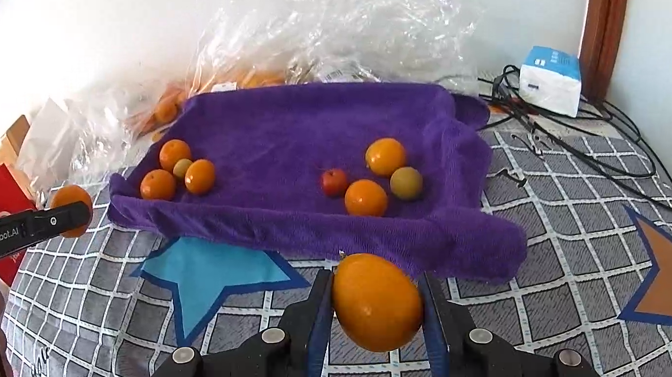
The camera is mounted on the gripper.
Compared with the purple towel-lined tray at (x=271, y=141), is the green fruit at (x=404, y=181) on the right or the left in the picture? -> Right
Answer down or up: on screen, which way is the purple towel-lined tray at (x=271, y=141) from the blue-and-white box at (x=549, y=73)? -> Down
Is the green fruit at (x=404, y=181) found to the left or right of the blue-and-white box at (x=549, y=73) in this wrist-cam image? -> Left
